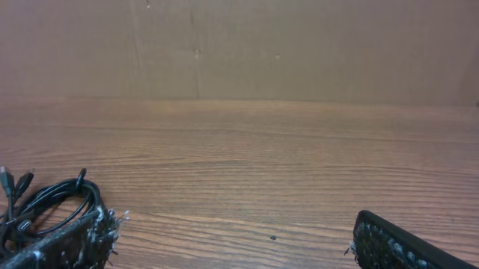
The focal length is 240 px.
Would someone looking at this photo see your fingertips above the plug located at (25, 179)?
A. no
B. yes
A
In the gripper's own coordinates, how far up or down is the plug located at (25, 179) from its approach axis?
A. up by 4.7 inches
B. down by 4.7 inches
B
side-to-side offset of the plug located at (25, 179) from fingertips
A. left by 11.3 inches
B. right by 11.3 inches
A
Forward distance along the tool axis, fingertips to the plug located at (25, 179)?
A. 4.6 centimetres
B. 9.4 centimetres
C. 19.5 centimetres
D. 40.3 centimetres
C
